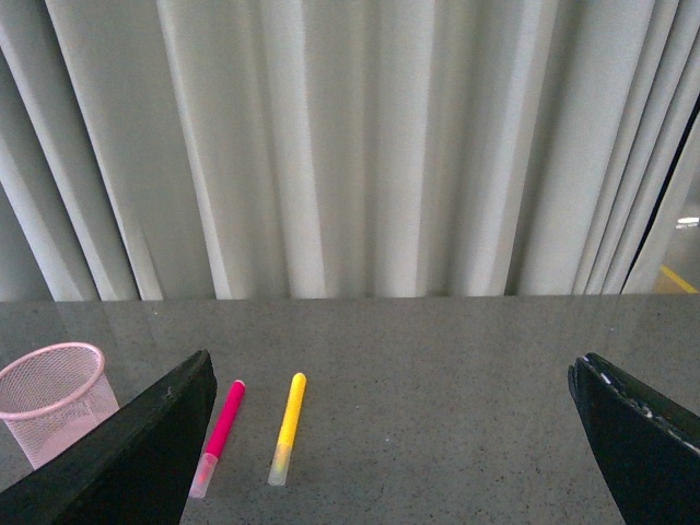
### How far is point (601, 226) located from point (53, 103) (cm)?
About 71.0 centimetres

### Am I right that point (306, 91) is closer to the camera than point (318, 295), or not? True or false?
True

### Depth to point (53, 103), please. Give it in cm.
About 50.9 centimetres

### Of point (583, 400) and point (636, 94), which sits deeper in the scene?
Point (636, 94)

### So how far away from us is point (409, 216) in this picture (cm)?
About 59.3 centimetres

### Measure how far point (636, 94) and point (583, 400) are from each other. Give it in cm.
About 53.1 centimetres

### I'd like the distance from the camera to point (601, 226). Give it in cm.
About 58.7 centimetres

